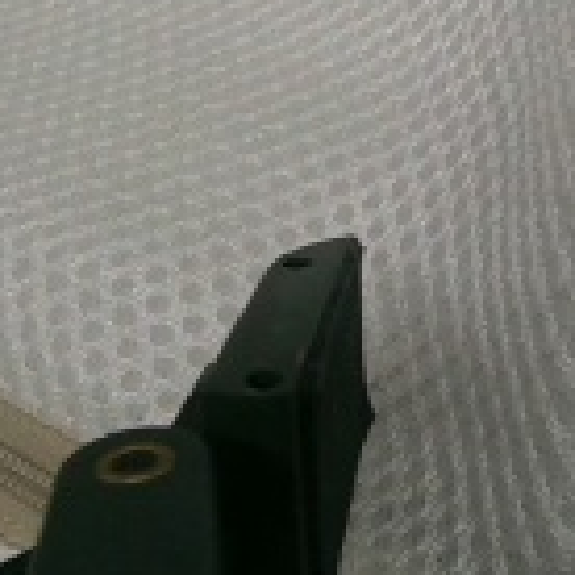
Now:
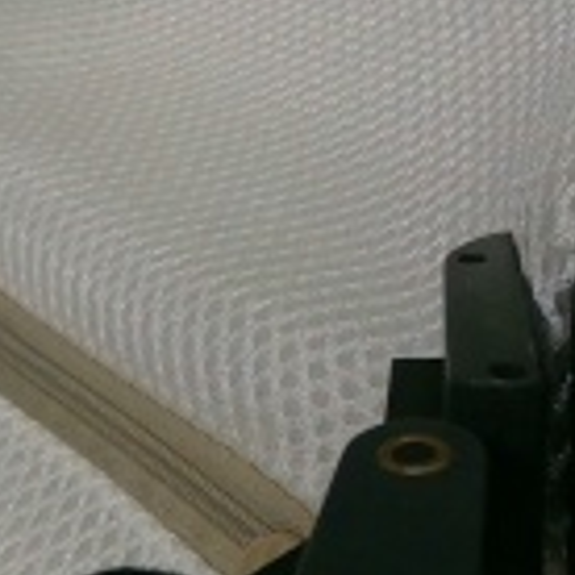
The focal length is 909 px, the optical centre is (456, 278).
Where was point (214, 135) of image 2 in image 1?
out of view
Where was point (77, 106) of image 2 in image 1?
out of view
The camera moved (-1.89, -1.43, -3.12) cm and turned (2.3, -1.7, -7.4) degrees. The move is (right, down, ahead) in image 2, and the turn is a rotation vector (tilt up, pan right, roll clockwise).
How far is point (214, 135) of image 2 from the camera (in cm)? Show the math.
Same point in image 1: out of view, so can't triangulate
Depth ≈ 18.3 cm
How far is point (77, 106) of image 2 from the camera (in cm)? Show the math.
Same point in image 1: out of view, so can't triangulate
Depth ≈ 19.0 cm
